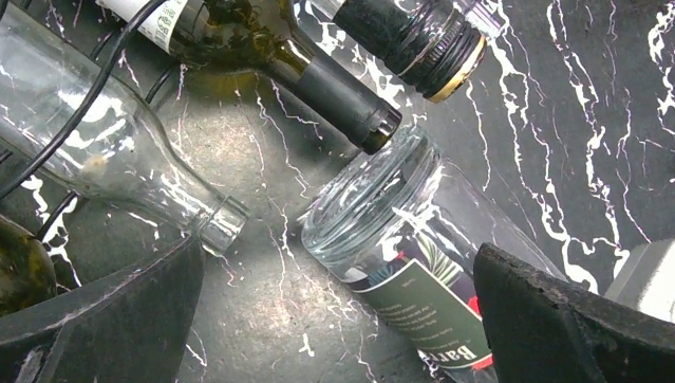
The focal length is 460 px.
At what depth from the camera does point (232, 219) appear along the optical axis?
22.9 centimetres

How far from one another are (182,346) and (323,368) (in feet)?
0.59

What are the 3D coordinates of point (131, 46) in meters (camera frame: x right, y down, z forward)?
(-0.121, -0.085, 0.269)

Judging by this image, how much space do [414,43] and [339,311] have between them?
0.20m

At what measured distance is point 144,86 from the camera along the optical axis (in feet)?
0.89

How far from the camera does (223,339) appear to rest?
279 mm

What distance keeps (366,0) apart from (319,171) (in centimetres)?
16.5

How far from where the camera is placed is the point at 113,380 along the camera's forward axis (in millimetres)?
93

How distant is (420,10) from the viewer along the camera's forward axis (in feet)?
0.46

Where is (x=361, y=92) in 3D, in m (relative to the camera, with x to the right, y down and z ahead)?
(0.013, -0.052, 0.242)

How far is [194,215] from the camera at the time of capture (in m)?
0.23

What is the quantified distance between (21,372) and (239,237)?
0.712ft

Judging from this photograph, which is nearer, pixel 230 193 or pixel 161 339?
pixel 161 339

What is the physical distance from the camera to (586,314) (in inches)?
3.31

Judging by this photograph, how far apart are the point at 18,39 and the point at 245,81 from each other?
121 mm

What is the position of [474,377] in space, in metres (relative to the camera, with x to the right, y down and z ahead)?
(0.077, 0.104, 0.254)

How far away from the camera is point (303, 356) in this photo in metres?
0.29

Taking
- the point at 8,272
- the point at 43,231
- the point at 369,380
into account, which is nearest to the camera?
the point at 8,272

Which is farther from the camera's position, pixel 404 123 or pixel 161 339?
pixel 404 123

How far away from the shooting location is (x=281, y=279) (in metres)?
0.29

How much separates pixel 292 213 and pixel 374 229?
8.2 cm

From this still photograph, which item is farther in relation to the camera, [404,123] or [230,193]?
[404,123]

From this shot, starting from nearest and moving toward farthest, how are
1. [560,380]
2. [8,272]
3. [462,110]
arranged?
[560,380] → [8,272] → [462,110]
